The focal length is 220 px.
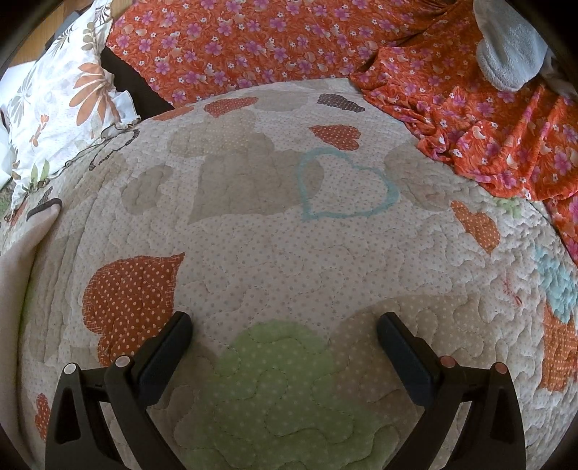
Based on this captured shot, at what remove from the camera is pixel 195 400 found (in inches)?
3.11

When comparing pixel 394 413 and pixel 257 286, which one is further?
pixel 257 286

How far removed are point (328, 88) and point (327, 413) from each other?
18.43 inches

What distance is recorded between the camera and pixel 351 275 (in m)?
0.121

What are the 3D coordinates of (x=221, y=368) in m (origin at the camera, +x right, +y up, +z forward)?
(-0.030, -0.057, 0.090)

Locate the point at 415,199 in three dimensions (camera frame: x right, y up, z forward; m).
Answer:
(0.108, 0.040, 0.157)

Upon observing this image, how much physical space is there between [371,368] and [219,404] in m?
0.073

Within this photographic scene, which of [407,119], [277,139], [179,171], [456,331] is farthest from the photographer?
[407,119]

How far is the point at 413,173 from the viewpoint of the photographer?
0.582ft

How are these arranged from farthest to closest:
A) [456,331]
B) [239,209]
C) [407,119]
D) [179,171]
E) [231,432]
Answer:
[407,119] > [179,171] > [239,209] > [456,331] > [231,432]

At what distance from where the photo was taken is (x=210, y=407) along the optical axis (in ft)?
0.254

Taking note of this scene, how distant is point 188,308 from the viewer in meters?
0.110

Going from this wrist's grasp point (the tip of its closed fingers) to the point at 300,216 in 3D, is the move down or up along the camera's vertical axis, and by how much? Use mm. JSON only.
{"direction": "up", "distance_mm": 58}

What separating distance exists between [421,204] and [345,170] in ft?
0.236

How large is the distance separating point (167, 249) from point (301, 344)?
106 millimetres

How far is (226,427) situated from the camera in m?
0.072

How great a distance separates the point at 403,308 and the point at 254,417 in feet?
0.307

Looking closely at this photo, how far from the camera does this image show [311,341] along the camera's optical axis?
0.099 m

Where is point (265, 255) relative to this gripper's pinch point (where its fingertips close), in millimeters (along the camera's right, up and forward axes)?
(-13, 32, 2)

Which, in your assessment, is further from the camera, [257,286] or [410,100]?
[410,100]

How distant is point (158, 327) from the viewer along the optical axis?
0.102 metres

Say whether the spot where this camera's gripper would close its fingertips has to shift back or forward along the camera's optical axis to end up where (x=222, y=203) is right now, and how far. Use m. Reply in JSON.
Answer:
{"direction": "forward", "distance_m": 0.031}

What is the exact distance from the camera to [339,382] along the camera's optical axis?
85 mm

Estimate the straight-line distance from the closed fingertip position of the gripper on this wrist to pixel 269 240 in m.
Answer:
0.043

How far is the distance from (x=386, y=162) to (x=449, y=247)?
0.105 m

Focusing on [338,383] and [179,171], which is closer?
[338,383]

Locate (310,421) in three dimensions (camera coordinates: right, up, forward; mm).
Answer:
(11, -75, 74)
